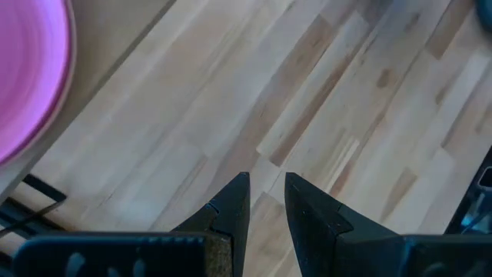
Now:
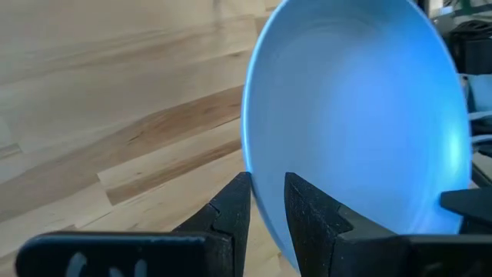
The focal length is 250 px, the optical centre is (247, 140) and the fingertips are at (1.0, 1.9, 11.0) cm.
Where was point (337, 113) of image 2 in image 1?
out of view
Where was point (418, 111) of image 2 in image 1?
out of view
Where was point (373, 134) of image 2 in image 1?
out of view
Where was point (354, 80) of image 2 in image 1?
out of view
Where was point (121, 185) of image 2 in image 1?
[275, 149]
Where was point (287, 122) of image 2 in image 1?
out of view
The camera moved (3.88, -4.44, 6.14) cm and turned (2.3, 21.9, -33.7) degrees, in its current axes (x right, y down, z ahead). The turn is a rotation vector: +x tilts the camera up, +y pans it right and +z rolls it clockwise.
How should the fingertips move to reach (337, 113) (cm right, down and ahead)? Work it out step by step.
Match in image 1: out of view, so can't triangulate
Depth by eye ≈ 15.4 cm
Right of the camera = (x − centre x) × depth / focal length = (337 − 247) × 15.4 / 250 = 5.5 cm
Down from the camera = (y − centre y) × depth / focal length = (113 − 140) × 15.4 / 250 = -1.7 cm
Offset = (right, down, depth) − fingertips = (5.5, -1.7, 15.4) − (1.0, 1.9, 11.0) = (4.5, -3.6, 4.4) cm
Would closing now pinch that exact spot? no
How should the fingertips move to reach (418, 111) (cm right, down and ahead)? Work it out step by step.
Match in image 1: out of view, so can't triangulate
Depth by eye ≈ 18.0 cm
Right of the camera ≈ 12.5 cm
Down from the camera ≈ -2.1 cm
Offset = (right, down, depth) − fingertips = (12.5, -2.1, 18.0) − (1.0, 1.9, 11.0) = (11.5, -4.0, 7.0) cm
Would closing now pinch that exact spot? no
